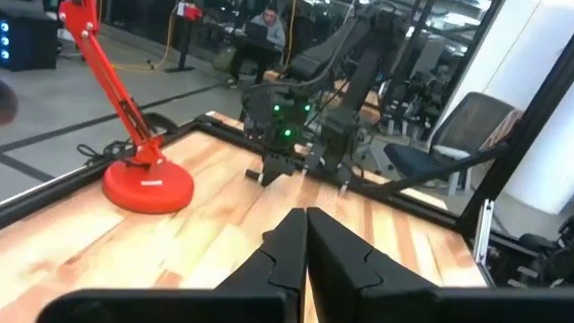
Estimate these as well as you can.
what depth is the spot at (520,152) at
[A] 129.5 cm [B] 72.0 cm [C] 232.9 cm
B

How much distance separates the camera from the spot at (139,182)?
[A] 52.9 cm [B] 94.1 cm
A

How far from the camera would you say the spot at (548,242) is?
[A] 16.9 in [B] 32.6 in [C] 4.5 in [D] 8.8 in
B

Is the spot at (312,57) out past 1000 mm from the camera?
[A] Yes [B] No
B

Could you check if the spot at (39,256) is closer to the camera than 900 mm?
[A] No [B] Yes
B

